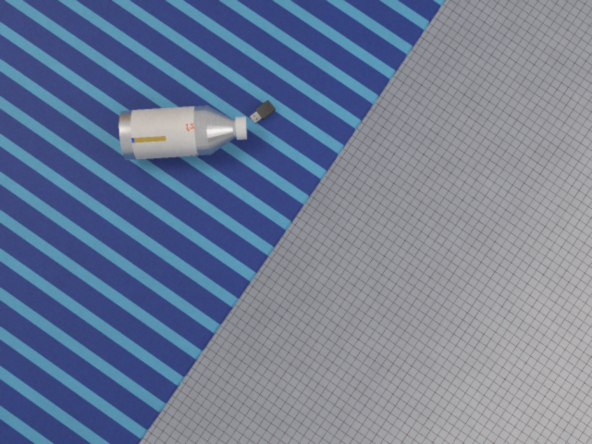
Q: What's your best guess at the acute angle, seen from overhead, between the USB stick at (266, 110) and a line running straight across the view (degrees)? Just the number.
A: 39
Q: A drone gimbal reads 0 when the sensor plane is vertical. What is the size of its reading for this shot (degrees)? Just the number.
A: 85
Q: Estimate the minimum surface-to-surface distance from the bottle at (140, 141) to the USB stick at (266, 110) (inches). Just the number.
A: 0.7
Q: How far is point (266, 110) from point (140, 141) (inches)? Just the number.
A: 7.0
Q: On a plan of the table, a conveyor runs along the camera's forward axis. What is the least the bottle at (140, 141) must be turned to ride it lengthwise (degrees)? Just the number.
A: 86
